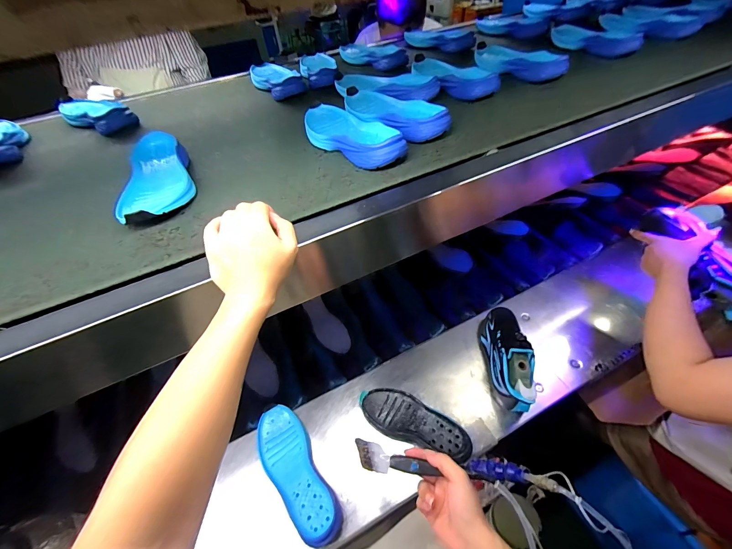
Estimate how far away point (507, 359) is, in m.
0.61
